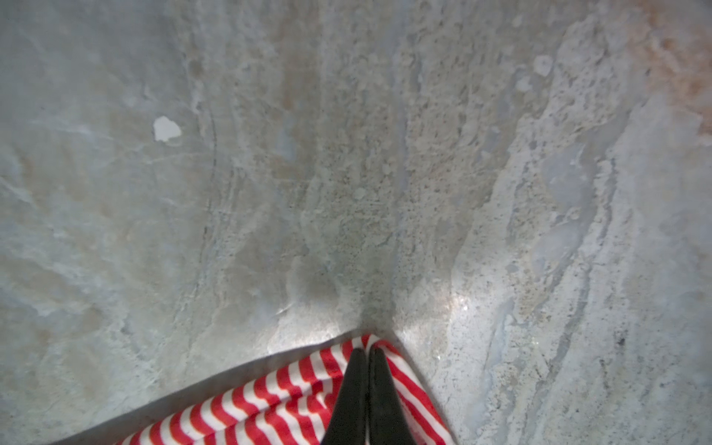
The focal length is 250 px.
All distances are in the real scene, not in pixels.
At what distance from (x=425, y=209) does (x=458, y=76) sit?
1.63 inches

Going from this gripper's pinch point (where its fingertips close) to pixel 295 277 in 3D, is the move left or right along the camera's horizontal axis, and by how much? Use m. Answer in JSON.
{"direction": "left", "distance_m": 0.025}

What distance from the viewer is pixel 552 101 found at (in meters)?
0.083

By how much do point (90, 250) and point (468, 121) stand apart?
13.9cm

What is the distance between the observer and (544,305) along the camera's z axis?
0.101 m

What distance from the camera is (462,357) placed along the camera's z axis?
0.106 meters

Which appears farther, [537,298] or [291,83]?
[537,298]

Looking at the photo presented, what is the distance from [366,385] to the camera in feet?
0.249

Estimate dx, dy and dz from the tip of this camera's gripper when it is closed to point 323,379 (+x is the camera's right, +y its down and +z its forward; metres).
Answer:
(-0.016, 0.010, 0.007)

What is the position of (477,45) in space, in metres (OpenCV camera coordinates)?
(0.035, -0.051, 0.078)

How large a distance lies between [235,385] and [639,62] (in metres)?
0.184

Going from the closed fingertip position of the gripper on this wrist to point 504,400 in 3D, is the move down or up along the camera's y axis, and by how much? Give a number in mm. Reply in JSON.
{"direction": "down", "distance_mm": 26}

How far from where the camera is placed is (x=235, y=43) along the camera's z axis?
7.6 centimetres

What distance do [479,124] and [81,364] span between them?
174mm

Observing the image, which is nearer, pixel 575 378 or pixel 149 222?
pixel 149 222

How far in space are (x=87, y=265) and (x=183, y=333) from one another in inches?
1.58

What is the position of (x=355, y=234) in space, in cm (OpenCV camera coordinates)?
(-0.3, 0.5, 9.1)

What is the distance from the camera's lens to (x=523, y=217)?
0.092 metres

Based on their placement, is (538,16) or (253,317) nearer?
(538,16)

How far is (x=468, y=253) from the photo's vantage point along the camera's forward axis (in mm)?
95

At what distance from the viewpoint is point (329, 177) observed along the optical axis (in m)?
0.086

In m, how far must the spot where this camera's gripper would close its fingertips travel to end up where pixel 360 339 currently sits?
0.008

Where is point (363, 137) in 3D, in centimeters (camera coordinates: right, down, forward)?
(0.0, -2.5, 8.3)

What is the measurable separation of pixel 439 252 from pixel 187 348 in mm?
106

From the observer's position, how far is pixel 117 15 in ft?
0.240
